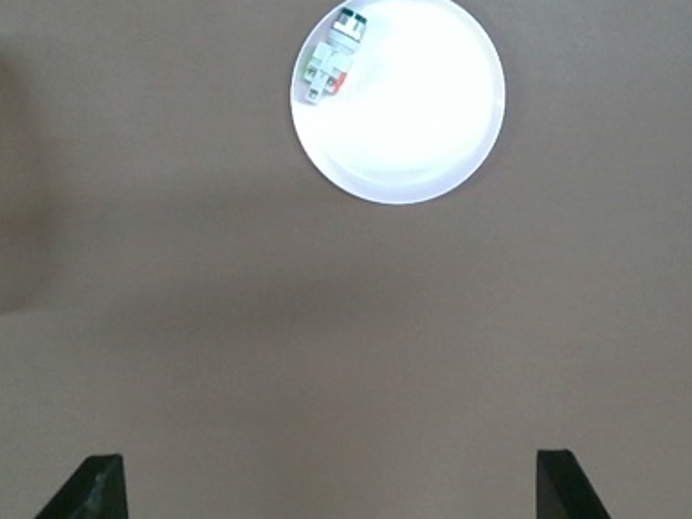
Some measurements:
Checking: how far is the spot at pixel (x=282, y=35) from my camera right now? About 60cm
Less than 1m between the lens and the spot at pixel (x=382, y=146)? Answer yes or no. Yes
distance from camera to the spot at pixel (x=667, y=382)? About 65cm
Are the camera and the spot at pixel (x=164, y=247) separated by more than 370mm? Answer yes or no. Yes
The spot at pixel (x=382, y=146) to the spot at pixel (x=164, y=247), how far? About 22cm
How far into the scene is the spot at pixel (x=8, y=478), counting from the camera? About 73cm
